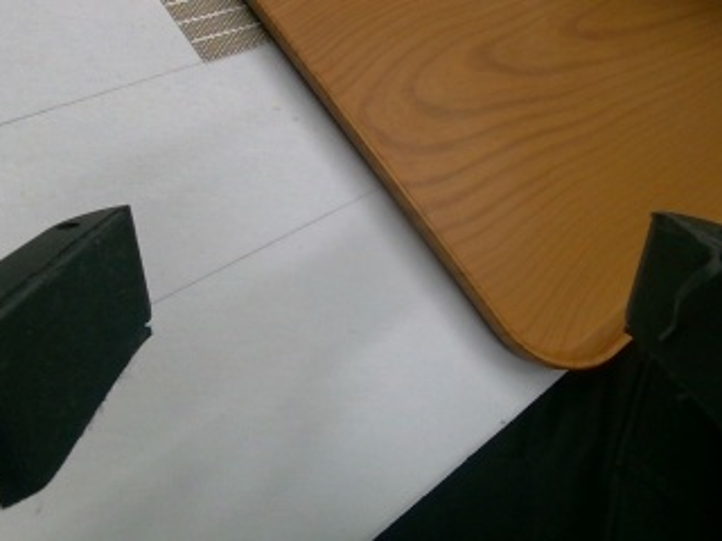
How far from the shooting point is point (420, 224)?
0.201 m

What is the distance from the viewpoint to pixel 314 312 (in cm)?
18.2

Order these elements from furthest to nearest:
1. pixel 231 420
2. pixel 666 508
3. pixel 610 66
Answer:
pixel 610 66, pixel 666 508, pixel 231 420

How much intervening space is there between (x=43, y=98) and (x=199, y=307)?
10.8cm

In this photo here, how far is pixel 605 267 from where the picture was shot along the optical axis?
0.220 meters

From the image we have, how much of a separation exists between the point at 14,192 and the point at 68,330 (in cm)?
13.7

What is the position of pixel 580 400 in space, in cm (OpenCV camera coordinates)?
(8.7, 5.1, 19.4)

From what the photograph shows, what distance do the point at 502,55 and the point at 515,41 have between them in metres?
0.016

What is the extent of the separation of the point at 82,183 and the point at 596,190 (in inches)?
8.90

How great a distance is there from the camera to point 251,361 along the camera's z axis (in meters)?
0.168

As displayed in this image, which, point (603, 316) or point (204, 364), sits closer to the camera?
point (204, 364)

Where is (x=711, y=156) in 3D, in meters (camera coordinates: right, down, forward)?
(0.192, -0.062, 0.269)

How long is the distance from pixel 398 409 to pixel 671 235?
0.379ft

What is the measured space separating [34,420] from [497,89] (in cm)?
24.4

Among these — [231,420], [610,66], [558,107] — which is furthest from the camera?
[610,66]

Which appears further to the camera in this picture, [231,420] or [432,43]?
[432,43]

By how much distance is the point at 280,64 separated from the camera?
0.228m

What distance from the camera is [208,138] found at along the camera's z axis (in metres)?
0.201

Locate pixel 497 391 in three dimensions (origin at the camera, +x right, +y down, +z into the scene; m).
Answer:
(0.052, 0.046, 0.188)

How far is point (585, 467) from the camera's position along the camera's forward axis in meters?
0.185

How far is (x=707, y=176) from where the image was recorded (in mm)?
262

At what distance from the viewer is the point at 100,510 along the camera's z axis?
140 millimetres

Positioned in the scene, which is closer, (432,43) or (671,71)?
(432,43)
